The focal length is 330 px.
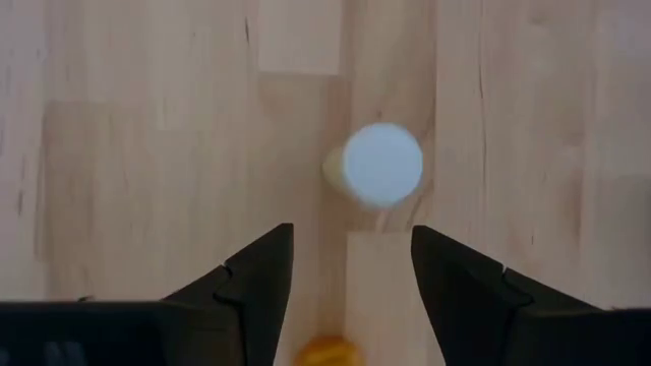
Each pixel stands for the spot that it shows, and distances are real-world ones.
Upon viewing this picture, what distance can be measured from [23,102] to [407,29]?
0.182m

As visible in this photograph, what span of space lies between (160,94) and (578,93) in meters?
0.230

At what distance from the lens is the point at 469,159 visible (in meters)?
0.182

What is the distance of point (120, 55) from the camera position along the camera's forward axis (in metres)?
0.148

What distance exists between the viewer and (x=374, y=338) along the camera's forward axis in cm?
17.6

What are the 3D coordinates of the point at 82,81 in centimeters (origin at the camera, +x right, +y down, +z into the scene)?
(-11.0, -4.7, 14.5)

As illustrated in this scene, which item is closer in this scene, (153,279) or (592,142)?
(153,279)

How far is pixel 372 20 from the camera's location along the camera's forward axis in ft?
0.553

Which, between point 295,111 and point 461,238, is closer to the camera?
point 295,111

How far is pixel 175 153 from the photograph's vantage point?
15.4 cm

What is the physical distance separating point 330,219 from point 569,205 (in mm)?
146

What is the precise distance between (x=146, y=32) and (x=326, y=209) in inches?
4.65

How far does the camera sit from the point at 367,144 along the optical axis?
105mm

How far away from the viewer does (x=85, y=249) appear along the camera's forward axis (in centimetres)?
14.8

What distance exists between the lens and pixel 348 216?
170 mm

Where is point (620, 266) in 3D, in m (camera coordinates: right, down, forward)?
(0.184, 0.050, 0.205)

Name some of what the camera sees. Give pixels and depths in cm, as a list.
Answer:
- white cap [381, 165]: 10.5 cm

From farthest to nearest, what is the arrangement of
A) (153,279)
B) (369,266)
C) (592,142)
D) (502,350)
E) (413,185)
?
(592,142) → (369,266) → (153,279) → (413,185) → (502,350)
